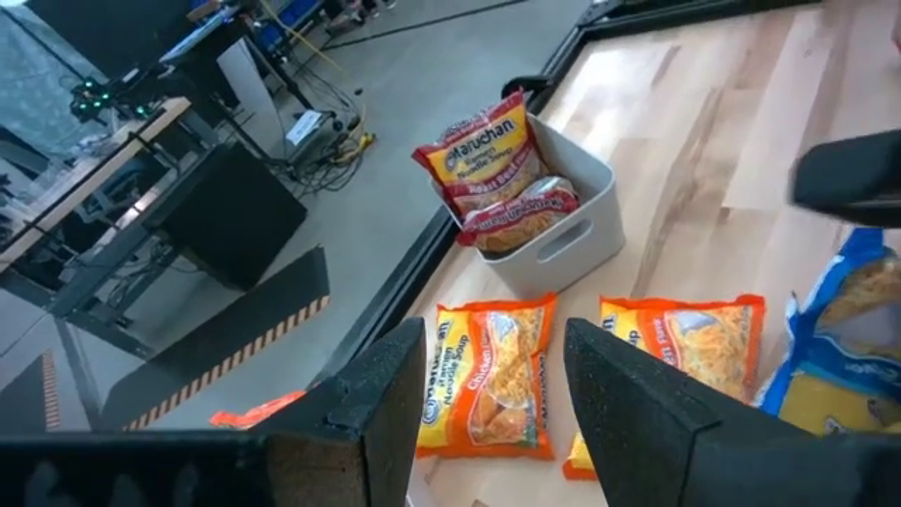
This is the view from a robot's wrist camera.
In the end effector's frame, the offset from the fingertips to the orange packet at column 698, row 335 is 15.7 cm right, 10.1 cm down and 17.8 cm forward.
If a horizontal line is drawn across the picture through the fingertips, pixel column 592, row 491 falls below it.
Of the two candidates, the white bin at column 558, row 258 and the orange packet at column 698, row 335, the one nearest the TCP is the orange packet.
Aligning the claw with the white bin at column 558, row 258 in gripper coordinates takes 8.1 cm right and 8.3 cm down.
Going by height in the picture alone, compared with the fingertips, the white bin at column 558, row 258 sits higher.
